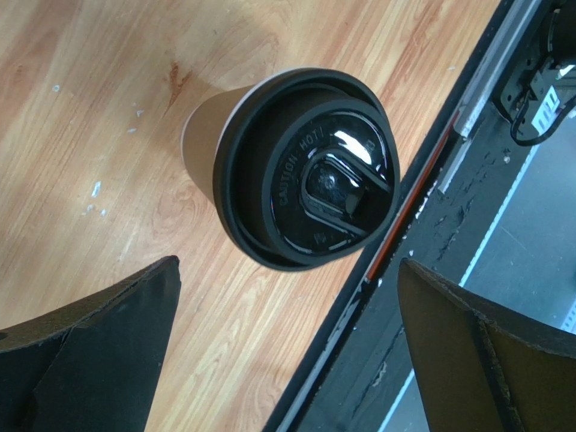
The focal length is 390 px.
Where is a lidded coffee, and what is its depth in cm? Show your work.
Location: (297, 171)
Edge pixels: (266, 78), (338, 258)
Size in the image = √((338 - 266)² + (258 - 78)²) = 194 px
True size ≈ 7.9 cm
Distance from the camera = focal length × true size / size in the image = 390 × 7.9 / 194 = 15.9 cm
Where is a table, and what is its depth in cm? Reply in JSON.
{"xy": [9, 108], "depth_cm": 18.3}
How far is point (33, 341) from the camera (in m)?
0.069
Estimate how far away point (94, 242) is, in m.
0.221
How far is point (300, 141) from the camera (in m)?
0.147
